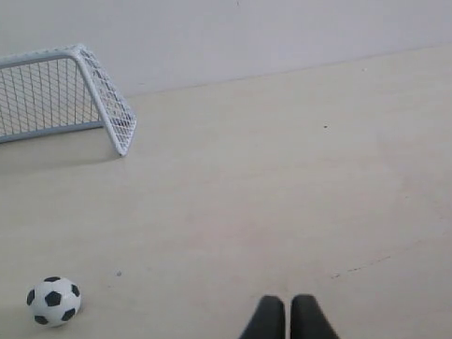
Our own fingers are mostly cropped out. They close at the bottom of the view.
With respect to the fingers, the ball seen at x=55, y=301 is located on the left.
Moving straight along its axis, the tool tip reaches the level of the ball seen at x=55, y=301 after 18.1 cm.
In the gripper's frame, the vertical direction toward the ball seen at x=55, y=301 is down.
